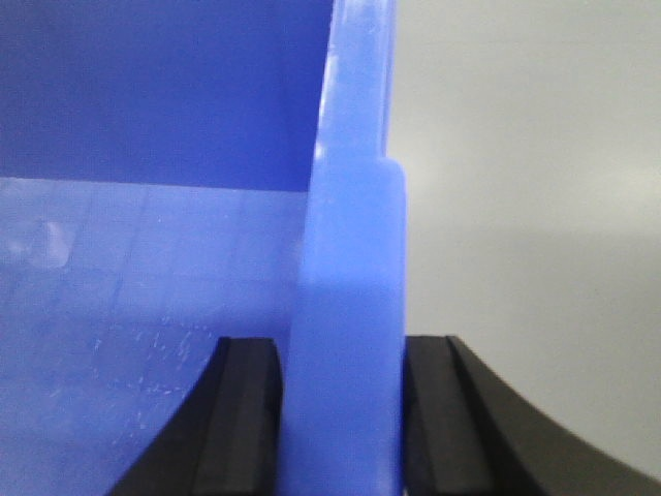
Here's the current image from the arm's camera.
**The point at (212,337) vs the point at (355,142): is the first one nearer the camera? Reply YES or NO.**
NO

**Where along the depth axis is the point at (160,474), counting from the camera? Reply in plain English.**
The camera is 74 mm from the point at (160,474).

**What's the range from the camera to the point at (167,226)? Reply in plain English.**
It's about 314 mm away.

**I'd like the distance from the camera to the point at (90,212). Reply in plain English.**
324 mm.

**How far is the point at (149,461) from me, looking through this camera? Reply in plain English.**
Somewhere near 77 mm.

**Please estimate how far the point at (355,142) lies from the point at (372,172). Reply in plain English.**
Best guess: 9 mm.

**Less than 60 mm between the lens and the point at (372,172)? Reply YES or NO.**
NO

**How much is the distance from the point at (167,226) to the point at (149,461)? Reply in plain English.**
That's roughly 250 mm.

